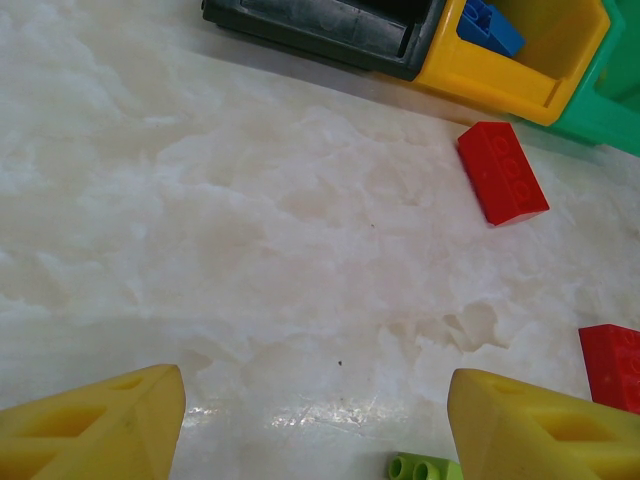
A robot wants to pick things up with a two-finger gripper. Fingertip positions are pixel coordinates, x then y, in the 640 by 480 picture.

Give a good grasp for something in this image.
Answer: [[457, 128], [514, 237]]

